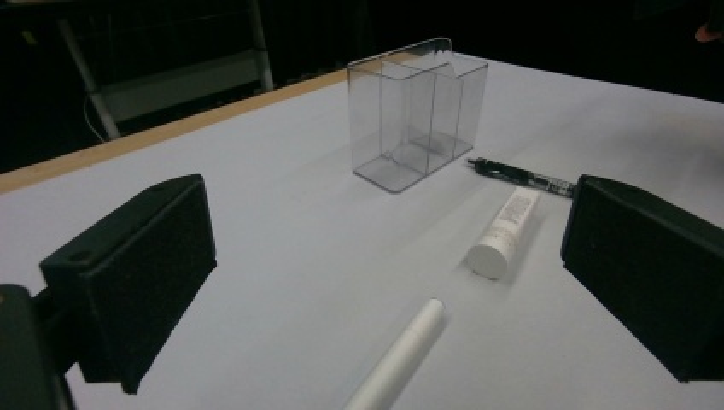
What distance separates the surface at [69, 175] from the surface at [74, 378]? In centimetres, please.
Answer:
Between the surface at [69, 175] and the surface at [74, 378], the distance is 26.3 centimeters.
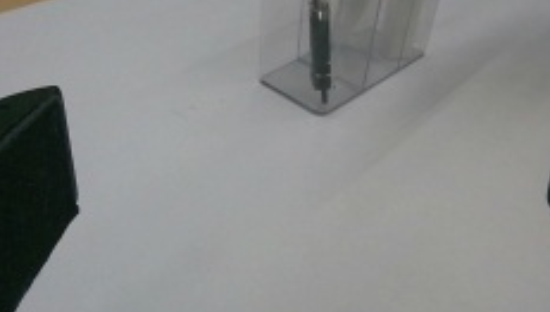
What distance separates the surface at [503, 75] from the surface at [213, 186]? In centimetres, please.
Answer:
Between the surface at [503, 75] and the surface at [213, 186], the distance is 23.6 centimeters.
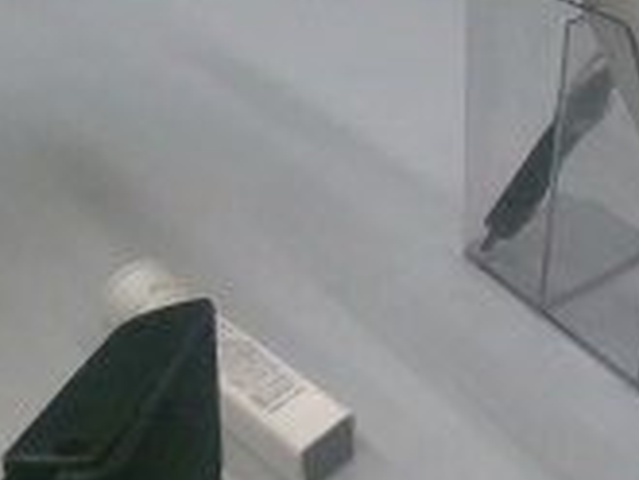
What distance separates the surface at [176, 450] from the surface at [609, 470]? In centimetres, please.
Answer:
Between the surface at [176, 450] and the surface at [609, 470], the distance is 16.5 centimeters.
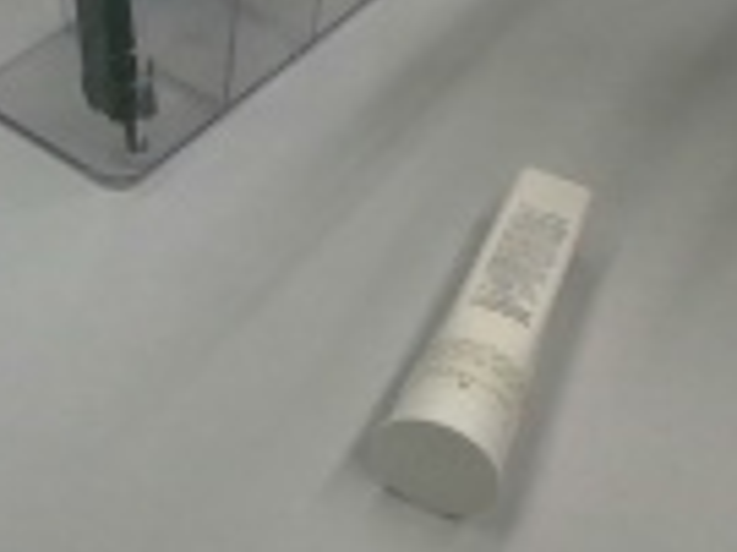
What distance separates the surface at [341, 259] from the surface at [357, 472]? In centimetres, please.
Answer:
Between the surface at [341, 259] and the surface at [357, 472], the distance is 6.0 centimeters.
